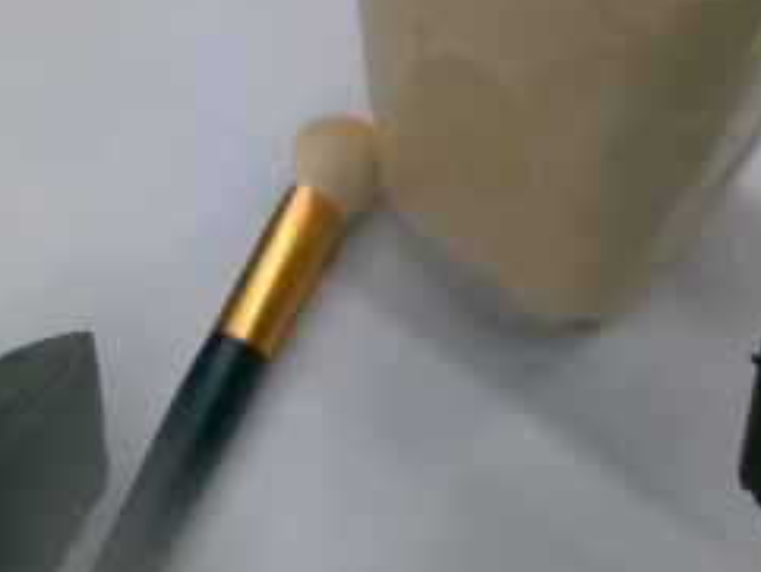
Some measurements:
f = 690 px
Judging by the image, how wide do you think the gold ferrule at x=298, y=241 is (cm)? 1.7 cm.
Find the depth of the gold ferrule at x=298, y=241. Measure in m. 0.183 m.
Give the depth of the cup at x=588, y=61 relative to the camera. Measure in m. 0.104 m.
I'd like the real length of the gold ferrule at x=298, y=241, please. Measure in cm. 4.5 cm.
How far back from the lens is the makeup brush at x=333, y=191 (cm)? 18.8 cm.
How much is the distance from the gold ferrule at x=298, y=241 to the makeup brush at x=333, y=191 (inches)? 0.7 in.
